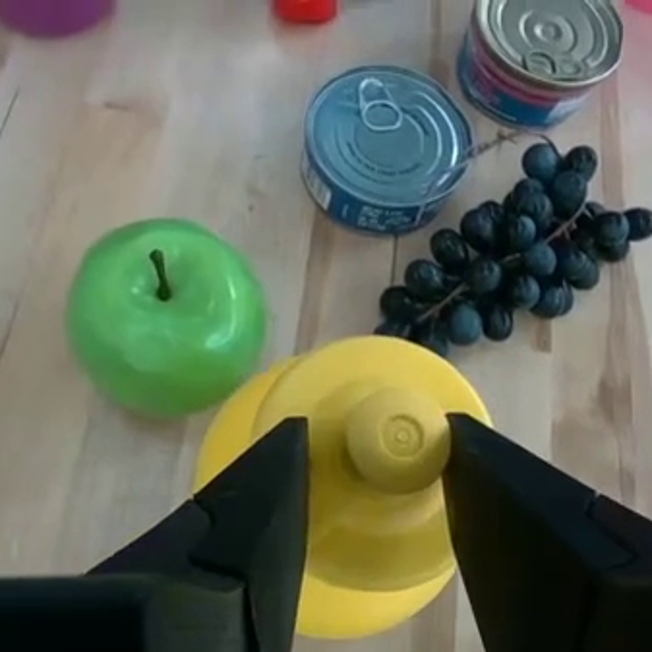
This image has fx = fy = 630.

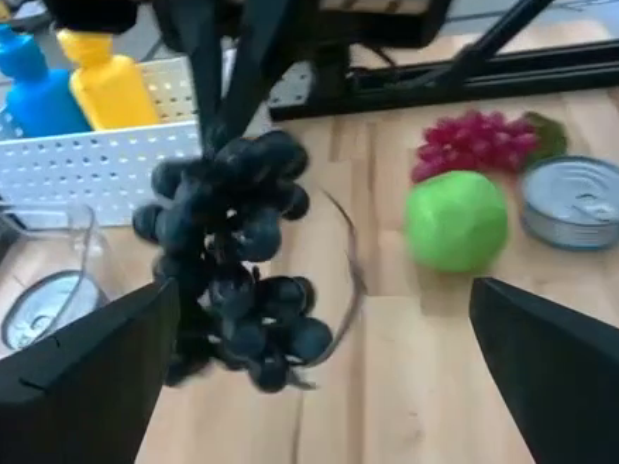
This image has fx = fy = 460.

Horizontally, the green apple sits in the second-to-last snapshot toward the left.
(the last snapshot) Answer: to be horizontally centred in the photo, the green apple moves left.
